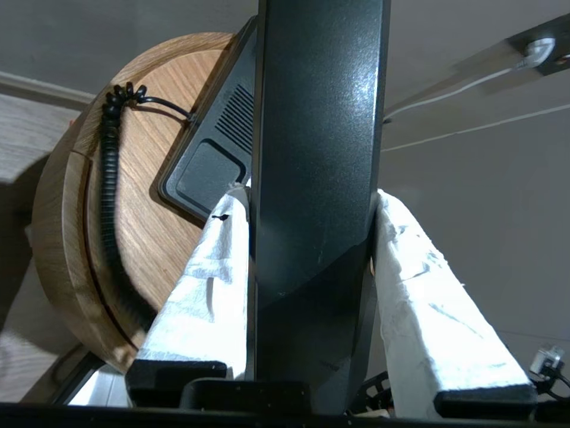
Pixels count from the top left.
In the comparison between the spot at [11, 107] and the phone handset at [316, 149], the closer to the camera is the phone handset at [316, 149].
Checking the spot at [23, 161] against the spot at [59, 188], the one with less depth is the spot at [59, 188].
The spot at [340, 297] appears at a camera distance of 0.097m.
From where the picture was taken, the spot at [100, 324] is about 0.310m away.
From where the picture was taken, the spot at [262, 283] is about 0.095m away.
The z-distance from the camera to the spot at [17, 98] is 0.771m.
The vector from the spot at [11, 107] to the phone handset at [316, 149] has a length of 0.900m.
